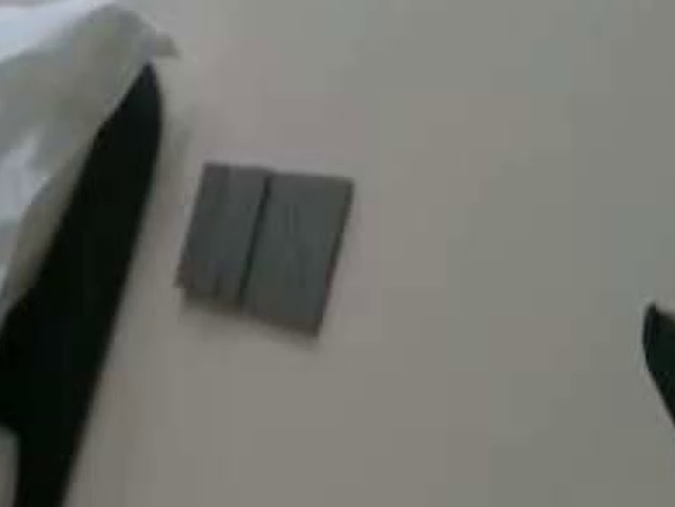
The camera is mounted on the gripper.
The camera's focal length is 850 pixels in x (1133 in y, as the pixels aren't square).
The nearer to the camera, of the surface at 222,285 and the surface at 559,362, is the surface at 559,362.
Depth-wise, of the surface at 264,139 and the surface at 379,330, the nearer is the surface at 379,330.
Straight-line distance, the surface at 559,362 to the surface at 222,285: 31.1 centimetres.
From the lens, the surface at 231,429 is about 68.0 centimetres away.
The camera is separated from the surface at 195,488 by 69.3 centimetres.
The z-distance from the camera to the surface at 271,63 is 75.1 centimetres.
